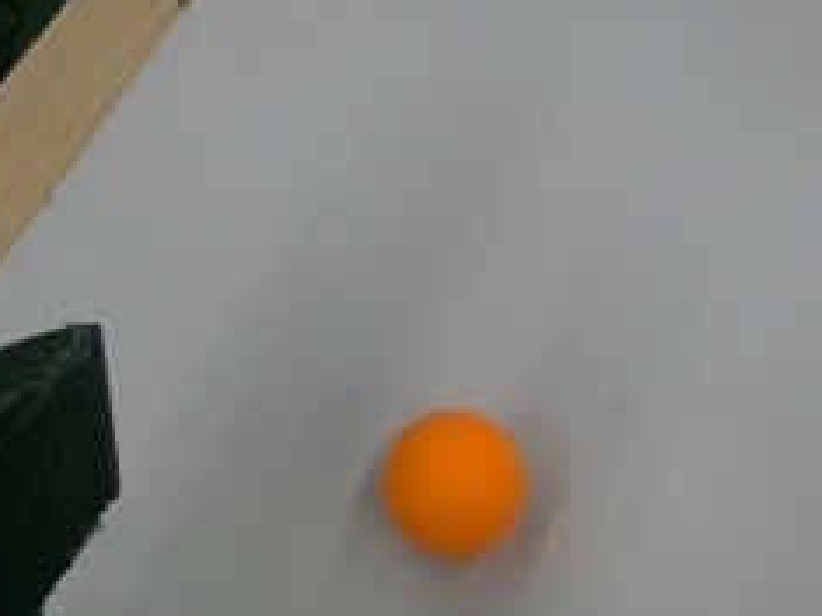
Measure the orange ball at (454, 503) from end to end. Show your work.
Physical size ≈ 3.9 cm
Opposite edges: (454, 411), (454, 554)
Apparent size = 554 - 411 = 143 px
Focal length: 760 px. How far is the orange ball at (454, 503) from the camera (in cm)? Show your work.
Depth = focal length × physical size / apparent size = 760 × 3.9 / 143 = 20.7 cm
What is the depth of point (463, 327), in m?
0.263
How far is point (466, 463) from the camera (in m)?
0.206
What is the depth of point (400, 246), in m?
0.282
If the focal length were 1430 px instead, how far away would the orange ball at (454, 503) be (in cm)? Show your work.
Depth = focal length × physical size / apparent size = 1430 × 3.9 / 143 = 39.0 cm
